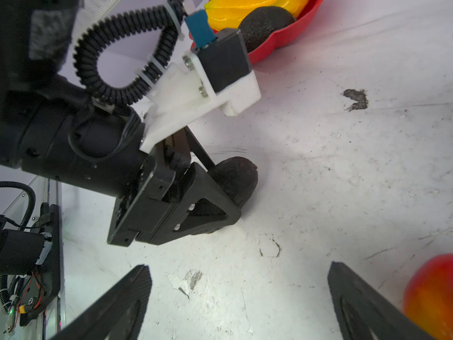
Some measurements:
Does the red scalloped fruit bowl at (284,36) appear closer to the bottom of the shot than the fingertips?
No.
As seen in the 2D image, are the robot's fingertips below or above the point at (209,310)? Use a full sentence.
The robot's fingertips appear above the point at (209,310) in the 2D image.
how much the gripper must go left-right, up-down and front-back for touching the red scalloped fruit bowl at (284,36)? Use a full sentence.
For the tool tip to get to the red scalloped fruit bowl at (284,36), move it 6.3 centimetres right, 11.5 centimetres up and 22.2 centimetres forward.
